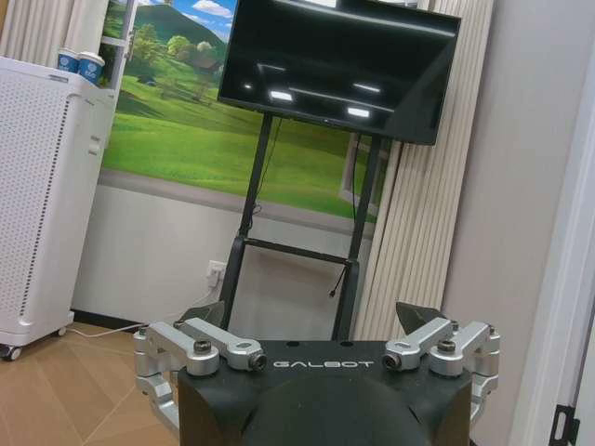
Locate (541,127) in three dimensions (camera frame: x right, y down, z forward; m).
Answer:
(0.897, -0.356, 1.297)

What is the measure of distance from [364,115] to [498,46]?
0.756 meters

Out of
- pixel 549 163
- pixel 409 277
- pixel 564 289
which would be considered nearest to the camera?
pixel 564 289

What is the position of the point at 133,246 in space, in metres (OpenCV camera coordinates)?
(-0.781, 0.100, 1.789)

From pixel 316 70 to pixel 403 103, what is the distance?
0.396 metres

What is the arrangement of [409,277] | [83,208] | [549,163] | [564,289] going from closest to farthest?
[564,289] < [549,163] < [83,208] < [409,277]

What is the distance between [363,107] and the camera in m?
1.552

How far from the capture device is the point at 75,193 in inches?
56.11

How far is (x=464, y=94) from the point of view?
1.687 meters

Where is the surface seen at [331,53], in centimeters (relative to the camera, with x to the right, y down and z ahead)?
(16.7, -74.0, 154.8)

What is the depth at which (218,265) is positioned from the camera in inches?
70.44

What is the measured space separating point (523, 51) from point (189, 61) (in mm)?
1493

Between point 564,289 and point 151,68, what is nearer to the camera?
point 564,289

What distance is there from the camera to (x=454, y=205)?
168.1 cm

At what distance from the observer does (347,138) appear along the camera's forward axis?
1.801m

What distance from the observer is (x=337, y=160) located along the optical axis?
180.4 cm

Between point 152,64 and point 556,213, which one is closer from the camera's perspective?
point 556,213

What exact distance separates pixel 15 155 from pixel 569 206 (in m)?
1.827

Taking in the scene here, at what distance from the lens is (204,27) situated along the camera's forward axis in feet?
5.838

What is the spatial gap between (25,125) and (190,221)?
754mm

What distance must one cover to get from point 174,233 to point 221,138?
52.1cm

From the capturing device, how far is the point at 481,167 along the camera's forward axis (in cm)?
162.5

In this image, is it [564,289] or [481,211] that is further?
[481,211]
